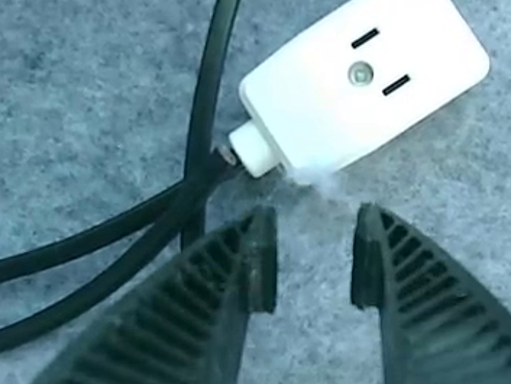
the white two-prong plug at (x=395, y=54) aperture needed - 0.028 metres
